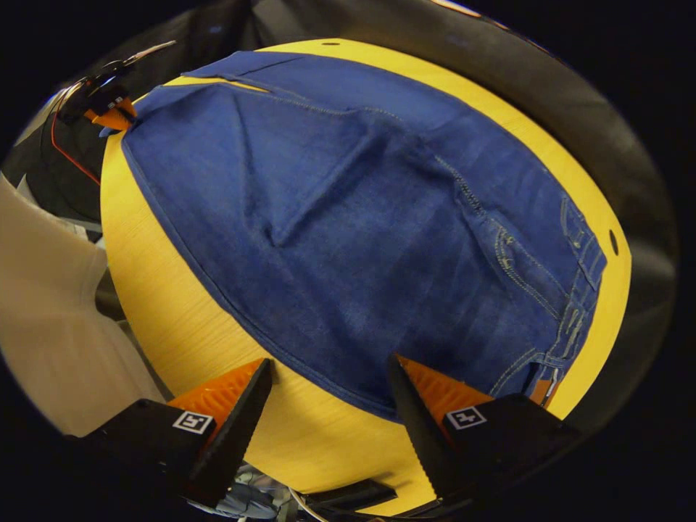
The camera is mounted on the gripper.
point (x=523, y=312) range from camera:
131 mm.
camera depth of point (x=408, y=241):
143 mm.
depth to point (x=352, y=231):
143 mm.
point (x=352, y=333) camera range:
130 mm.
proximity winner point (x=266, y=142) vs point (x=304, y=396):
Point (x=304, y=396).
point (x=217, y=185) distance from point (x=352, y=333):
159 mm.
